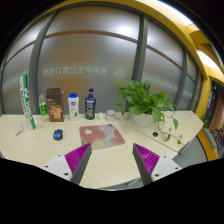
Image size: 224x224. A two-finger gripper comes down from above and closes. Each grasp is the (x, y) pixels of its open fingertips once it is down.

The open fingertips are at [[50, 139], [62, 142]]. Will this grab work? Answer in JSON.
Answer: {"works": false, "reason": "slips"}

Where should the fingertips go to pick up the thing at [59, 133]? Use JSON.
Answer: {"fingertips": [[51, 137], [64, 135]]}

